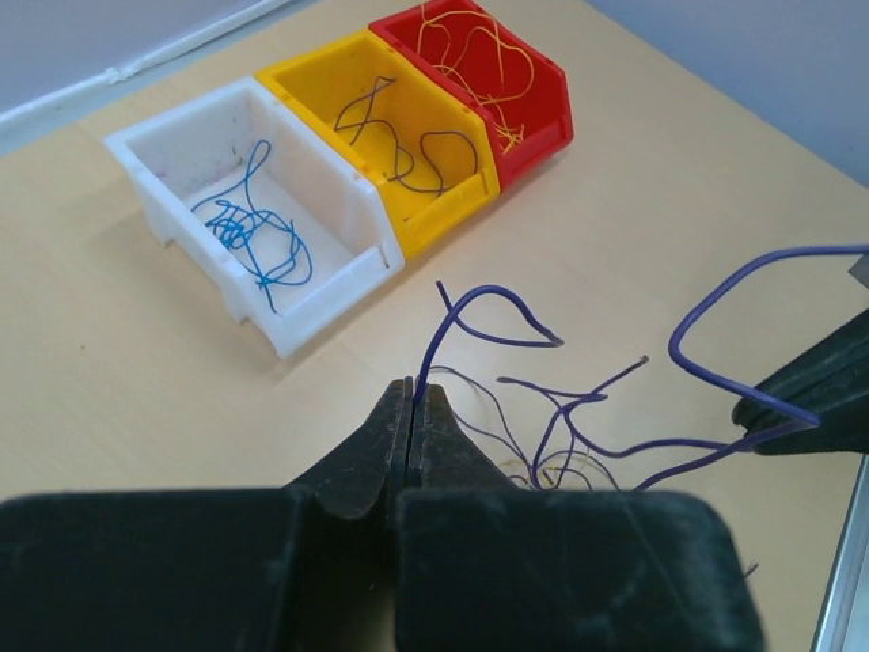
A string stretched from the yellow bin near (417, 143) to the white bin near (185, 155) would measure 197 mm.
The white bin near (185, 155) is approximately 125 mm in width.
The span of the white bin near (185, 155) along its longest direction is 185 mm.
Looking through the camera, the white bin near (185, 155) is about 396 mm away.
